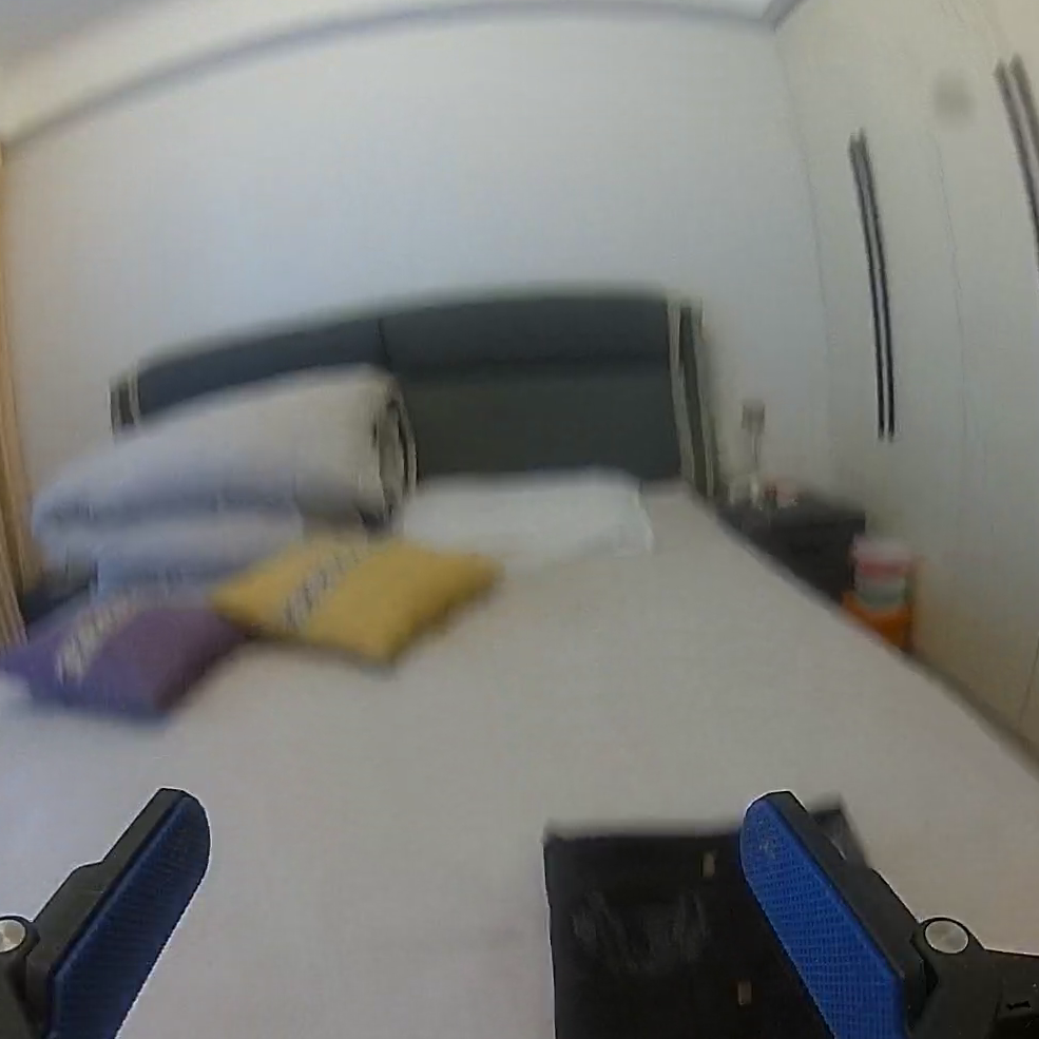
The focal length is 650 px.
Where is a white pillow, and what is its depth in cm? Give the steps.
Position in the image: (531, 513)
Edges: (399, 532), (651, 518)
Size in pixels = sqrt((651 - 399)^2 + (532 - 518)^2) = 252 px
Physical size ≈ 66.3 cm
Depth = focal length * physical size / size in pixels = 650 * 66.3 / 252 = 171.0 cm
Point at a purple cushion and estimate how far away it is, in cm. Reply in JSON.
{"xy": [119, 660], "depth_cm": 91.8}
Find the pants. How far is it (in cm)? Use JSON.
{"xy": [689, 961], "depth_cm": 39.2}
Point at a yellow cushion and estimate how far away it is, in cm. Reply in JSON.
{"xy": [357, 597], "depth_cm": 107.8}
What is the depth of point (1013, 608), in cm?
122.4
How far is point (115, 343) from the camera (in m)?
2.01
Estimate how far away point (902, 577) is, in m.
1.65
